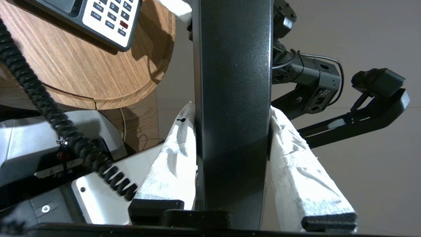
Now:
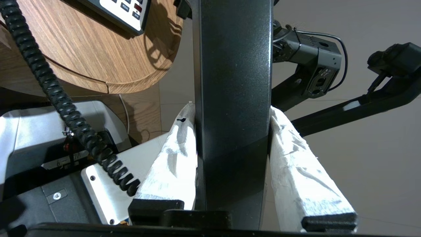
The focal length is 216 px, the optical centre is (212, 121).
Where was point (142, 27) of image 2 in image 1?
[128, 43]
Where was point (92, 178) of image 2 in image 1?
[83, 190]
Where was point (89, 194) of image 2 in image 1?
[79, 205]
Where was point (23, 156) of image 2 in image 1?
[16, 165]
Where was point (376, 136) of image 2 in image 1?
[371, 144]
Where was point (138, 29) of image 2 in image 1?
[124, 45]
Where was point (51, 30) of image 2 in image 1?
[37, 51]
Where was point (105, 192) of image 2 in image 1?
[96, 203]
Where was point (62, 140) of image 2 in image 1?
[56, 149]
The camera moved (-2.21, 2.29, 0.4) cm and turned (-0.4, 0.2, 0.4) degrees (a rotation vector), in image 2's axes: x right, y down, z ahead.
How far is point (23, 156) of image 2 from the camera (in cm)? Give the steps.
In image 1: (16, 165)
Lens distortion: small
Corrected for the turn = (16, 165) rotated by (0.4, -0.2, -0.4) degrees = (15, 165)
Shift in y = 165 - 156 = 9 px, too small to triangulate
Depth by eye ≈ 50.7 cm
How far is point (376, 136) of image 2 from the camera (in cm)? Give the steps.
In image 1: (371, 144)
Lens distortion: small
Corrected for the turn = (371, 144) rotated by (0.4, -0.2, -0.4) degrees = (370, 141)
Shift in x = 370 - 376 = -6 px, too small to triangulate
Depth by eye ≈ 86.8 cm
